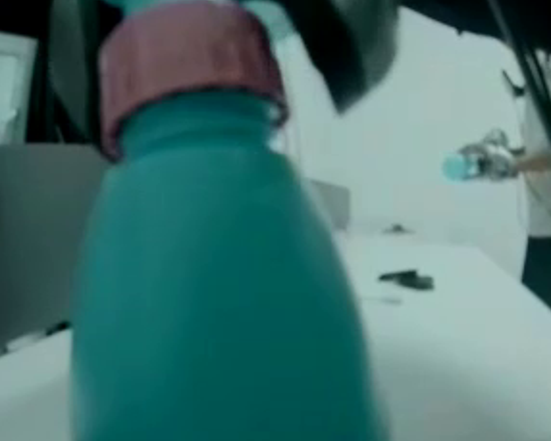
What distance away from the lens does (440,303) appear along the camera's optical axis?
0.346m

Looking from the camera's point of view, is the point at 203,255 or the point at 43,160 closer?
the point at 203,255

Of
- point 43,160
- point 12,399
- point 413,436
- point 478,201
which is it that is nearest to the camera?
point 413,436

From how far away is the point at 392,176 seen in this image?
163.1cm

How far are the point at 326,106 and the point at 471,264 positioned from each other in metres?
1.438

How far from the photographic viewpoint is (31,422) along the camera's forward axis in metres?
0.126

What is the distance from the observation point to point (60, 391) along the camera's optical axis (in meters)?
0.168

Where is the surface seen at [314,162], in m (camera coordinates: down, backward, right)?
(-0.350, -1.811, 0.236)

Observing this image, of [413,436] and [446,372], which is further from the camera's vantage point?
[446,372]

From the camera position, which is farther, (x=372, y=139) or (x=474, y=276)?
(x=372, y=139)

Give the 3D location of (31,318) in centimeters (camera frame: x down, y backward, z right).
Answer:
(10.0, -26.5, -29.4)

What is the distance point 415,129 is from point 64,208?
5.504ft

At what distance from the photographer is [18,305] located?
255mm

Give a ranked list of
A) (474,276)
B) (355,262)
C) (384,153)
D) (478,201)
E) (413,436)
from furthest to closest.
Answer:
(384,153), (478,201), (355,262), (474,276), (413,436)

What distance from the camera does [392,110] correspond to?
1.628 metres

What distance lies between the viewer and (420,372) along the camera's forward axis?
0.189m

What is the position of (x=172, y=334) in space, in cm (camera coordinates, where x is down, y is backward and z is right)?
(1.8, -4.3, -1.7)

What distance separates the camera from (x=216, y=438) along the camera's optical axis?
3.7cm

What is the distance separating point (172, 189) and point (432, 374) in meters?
0.223

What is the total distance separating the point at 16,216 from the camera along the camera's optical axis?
0.888ft

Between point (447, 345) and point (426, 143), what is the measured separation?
5.112 ft

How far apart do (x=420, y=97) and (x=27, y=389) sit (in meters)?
1.893

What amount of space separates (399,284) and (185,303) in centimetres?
44.8
